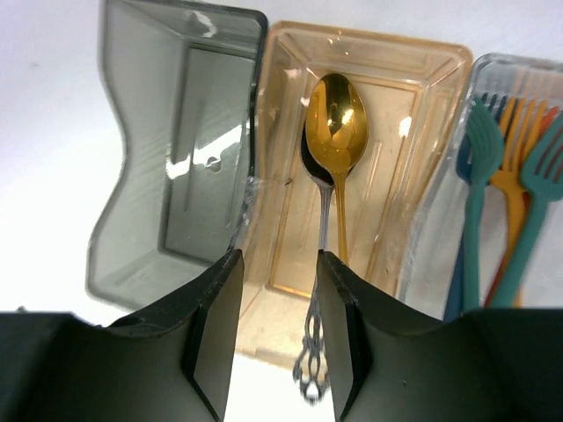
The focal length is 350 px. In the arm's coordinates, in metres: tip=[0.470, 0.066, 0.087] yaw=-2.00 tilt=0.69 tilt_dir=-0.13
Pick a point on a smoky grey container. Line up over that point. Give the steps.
Smoky grey container: at (132, 176)
Where the gripper would land: (308, 219)
Gap right in the image ≈ -0.099 m
Gap up in the image ≈ 0.029 m
Image right, in the arm's axes = (cos(yaw), sin(yaw)) = (cos(-2.00), sin(-2.00)) = (-0.416, -0.909)
Image up, in the arm's axes = (-sin(yaw), cos(yaw)) = (0.909, -0.416)
Move = gap right × image right + gap up × image up = -0.099 × (-0.416, -0.909) + 0.029 × (0.909, -0.416) = (0.068, 0.078) m
Goal = tip + move = (0.470, 0.066) + (0.068, 0.078) = (0.538, 0.144) m
Length of the move = √(0.068² + 0.078²) = 0.103 m
Lined up to begin with (within 0.02 m)? 0.103 ≥ 0.02, so no
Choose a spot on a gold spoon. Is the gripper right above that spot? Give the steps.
Gold spoon: at (337, 119)
Where the gripper would land: (308, 219)
Gap right in the image ≈ 0.019 m
Gap up in the image ≈ 0.060 m
Image right, in the arm's axes = (cos(yaw), sin(yaw)) = (cos(-2.00), sin(-2.00)) = (-0.416, -0.909)
Image up, in the arm's axes = (-sin(yaw), cos(yaw)) = (0.909, -0.416)
Move = gap right × image right + gap up × image up = 0.019 × (-0.416, -0.909) + 0.060 × (0.909, -0.416) = (0.047, -0.042) m
Goal = tip + move = (0.470, 0.066) + (0.047, -0.042) = (0.517, 0.024) m
Length of the move = √(0.047² + (-0.042)²) = 0.063 m
Lined up (within 0.02 m)? 0.063 ≥ 0.02, so no
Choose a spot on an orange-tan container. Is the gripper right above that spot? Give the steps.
Orange-tan container: at (396, 185)
Where the gripper would land: (308, 219)
Gap right in the image ≈ 0.052 m
Gap up in the image ≈ 0.024 m
Image right, in the arm's axes = (cos(yaw), sin(yaw)) = (cos(-2.00), sin(-2.00)) = (-0.416, -0.909)
Image up, in the arm's axes = (-sin(yaw), cos(yaw)) = (0.909, -0.416)
Move = gap right × image right + gap up × image up = 0.052 × (-0.416, -0.909) + 0.024 × (0.909, -0.416) = (0.000, -0.057) m
Goal = tip + move = (0.470, 0.066) + (0.000, -0.057) = (0.470, 0.009) m
Length of the move = √(0.000² + (-0.057)²) = 0.057 m
Lined up (within 0.02 m)? 0.057 ≥ 0.02, so no
